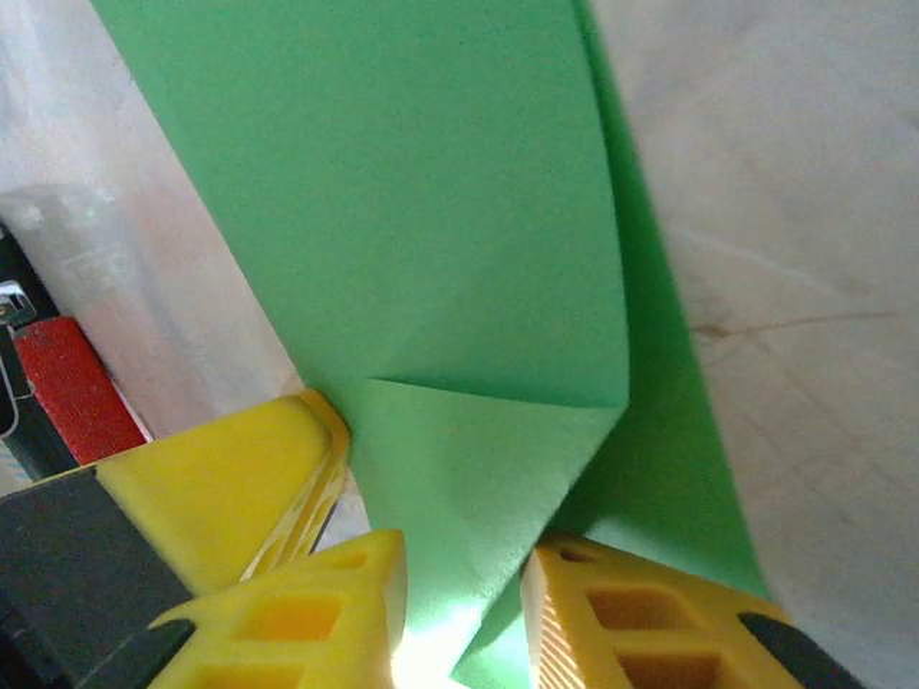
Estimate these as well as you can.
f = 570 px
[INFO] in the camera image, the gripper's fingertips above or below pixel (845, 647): Above.
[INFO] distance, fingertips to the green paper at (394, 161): 0.06 meters.
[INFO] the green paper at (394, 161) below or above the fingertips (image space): Above.
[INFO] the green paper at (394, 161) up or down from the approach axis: Up.
